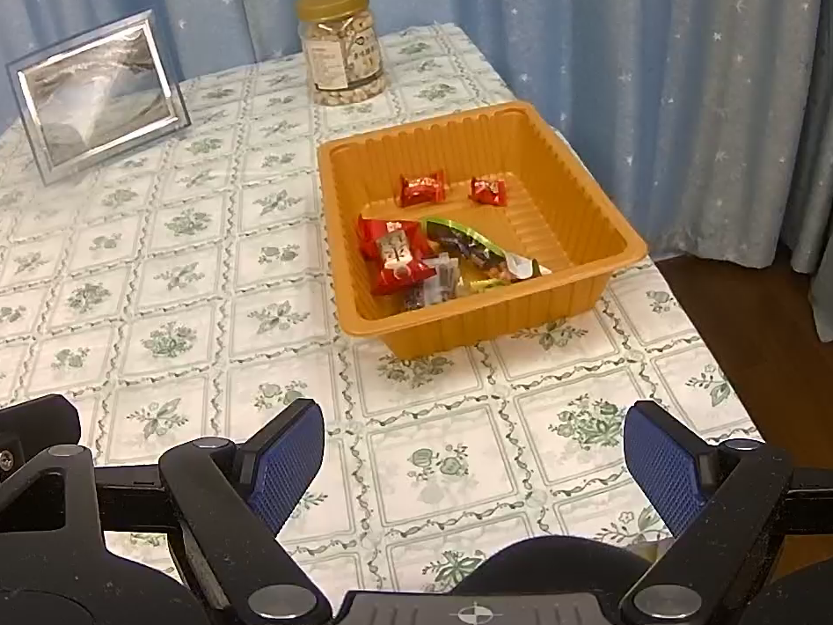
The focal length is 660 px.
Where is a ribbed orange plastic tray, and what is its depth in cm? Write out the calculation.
Location: (593, 216)
Edges: (330, 259), (607, 197)
Size in the image = sqrt((607 - 330)**2 + (259 - 197)**2) = 284 px
Physical size ~ 21.5 cm
Depth = focal length * physical size / size in the image = 660 * 21.5 / 284 = 50.0 cm
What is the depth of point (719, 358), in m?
1.421
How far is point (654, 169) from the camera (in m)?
1.436
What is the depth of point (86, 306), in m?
0.555
